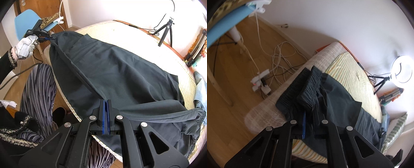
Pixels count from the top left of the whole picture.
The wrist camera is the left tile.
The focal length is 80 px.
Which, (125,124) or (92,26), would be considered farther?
(92,26)

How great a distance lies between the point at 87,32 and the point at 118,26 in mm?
217

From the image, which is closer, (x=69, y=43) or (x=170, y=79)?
(x=170, y=79)

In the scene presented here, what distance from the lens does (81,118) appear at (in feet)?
0.518

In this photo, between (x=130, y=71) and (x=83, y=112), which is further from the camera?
(x=130, y=71)

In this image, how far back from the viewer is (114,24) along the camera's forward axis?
0.441 meters

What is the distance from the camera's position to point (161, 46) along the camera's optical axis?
318 millimetres

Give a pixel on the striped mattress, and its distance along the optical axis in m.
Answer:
(129, 32), 0.370 m

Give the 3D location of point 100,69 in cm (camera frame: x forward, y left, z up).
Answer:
(22.0, 0.9, 3.4)

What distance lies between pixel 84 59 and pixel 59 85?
0.114 metres

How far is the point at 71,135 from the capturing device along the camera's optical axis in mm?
56

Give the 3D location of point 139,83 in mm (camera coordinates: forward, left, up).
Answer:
(181, -87, -5)

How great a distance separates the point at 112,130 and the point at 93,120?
0.021 m

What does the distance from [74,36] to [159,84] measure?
0.400 m

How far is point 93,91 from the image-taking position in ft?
0.530

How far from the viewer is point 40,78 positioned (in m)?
0.203

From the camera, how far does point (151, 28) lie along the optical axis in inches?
15.66

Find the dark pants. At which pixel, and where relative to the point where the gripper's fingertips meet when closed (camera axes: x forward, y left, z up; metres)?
(116, 72), offset (0.083, -0.034, 0.060)

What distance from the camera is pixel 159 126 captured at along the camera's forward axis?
131 millimetres
